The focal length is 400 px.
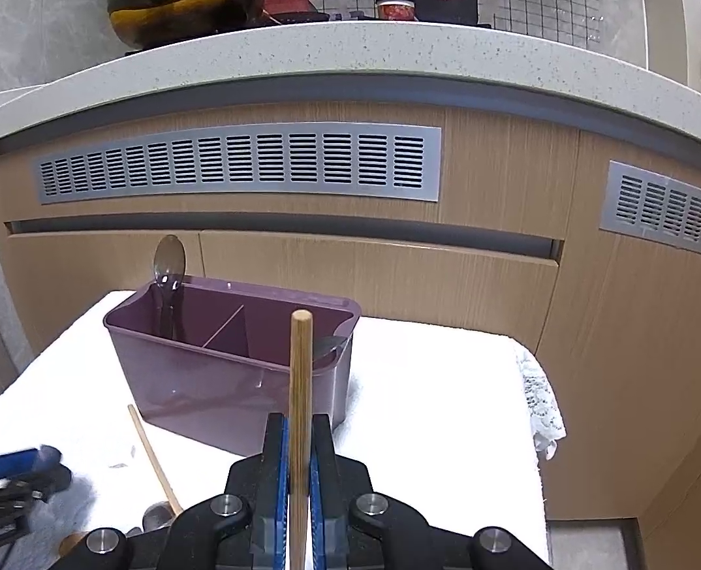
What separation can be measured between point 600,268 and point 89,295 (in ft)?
2.45

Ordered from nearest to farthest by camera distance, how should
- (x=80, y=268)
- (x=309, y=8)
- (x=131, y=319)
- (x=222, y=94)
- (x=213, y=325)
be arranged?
1. (x=131, y=319)
2. (x=213, y=325)
3. (x=222, y=94)
4. (x=80, y=268)
5. (x=309, y=8)

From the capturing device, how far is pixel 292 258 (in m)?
0.48

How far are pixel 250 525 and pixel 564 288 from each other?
46.0 centimetres

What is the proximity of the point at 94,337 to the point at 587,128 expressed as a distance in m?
0.62

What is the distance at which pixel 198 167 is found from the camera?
0.44m

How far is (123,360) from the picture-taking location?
0.914ft

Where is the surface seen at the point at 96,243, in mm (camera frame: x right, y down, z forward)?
(-379, -70, 518)

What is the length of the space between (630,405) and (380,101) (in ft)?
1.78

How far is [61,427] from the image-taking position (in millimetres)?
289

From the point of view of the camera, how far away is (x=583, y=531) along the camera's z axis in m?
0.68

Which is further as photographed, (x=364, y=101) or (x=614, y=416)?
(x=614, y=416)

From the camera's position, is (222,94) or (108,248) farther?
(108,248)

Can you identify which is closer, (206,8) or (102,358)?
(102,358)

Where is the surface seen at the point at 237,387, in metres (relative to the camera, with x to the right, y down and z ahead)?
(-0.075, 0.068, 0.253)

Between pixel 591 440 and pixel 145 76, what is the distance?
797 millimetres

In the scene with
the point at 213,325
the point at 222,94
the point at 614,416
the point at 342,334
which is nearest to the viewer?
the point at 342,334

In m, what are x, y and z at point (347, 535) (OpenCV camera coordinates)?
(0.001, 0.048, 0.066)

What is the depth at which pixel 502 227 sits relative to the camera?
0.42 m

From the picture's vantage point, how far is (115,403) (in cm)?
32.9

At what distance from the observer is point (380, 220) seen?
0.45m

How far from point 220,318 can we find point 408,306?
236 mm

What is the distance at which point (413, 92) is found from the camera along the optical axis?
0.38m
